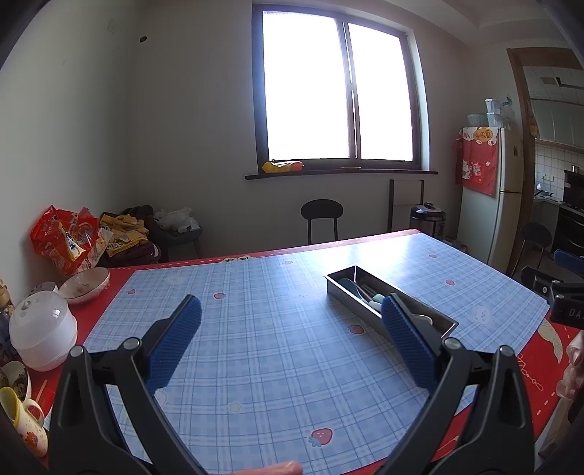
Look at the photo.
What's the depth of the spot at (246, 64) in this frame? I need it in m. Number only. 1.112
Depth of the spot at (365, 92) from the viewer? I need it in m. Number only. 1.437
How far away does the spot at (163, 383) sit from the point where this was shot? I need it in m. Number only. 0.062
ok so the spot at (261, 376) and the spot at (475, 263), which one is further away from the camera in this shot spot at (475, 263)
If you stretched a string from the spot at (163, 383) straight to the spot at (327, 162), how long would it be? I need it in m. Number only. 1.587
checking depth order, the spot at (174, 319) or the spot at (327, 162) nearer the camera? spot at (174, 319)
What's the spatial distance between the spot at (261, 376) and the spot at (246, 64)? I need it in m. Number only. 1.553
